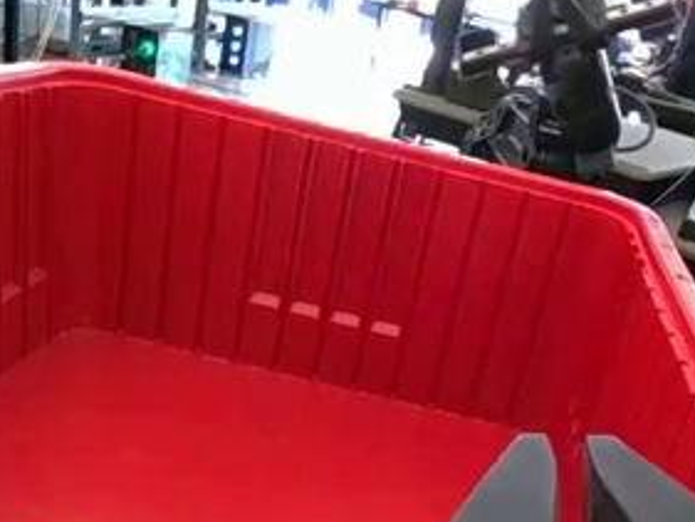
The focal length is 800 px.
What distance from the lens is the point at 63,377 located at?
587mm

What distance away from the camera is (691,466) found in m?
0.261

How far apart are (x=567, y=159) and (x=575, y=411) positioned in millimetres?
315

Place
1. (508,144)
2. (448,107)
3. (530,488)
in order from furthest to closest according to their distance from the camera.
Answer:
(448,107) → (508,144) → (530,488)

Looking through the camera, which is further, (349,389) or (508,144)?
(508,144)

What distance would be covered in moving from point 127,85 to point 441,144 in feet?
2.409

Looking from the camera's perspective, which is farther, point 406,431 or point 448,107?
point 448,107

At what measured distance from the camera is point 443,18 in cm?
130.0

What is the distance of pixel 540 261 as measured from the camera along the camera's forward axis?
0.566m

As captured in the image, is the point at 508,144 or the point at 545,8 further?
the point at 508,144

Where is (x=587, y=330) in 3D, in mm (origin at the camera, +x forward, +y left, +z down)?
(536, -166, 48)

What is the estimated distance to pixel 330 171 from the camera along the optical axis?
1.920 feet

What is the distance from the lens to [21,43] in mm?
4385

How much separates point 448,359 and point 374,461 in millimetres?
103

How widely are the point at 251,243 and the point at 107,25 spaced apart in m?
4.274

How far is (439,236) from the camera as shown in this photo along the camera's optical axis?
0.580 meters

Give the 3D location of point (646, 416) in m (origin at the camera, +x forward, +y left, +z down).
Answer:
(0.342, -0.135, 0.070)

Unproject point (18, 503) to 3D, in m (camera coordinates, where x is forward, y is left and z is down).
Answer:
(0.469, 0.178, 0.134)

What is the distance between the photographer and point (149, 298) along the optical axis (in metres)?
0.642

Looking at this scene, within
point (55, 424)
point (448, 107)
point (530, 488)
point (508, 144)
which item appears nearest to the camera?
point (530, 488)

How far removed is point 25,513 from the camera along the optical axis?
46.2 cm

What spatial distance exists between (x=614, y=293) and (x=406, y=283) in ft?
0.523

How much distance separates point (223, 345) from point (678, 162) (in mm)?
880
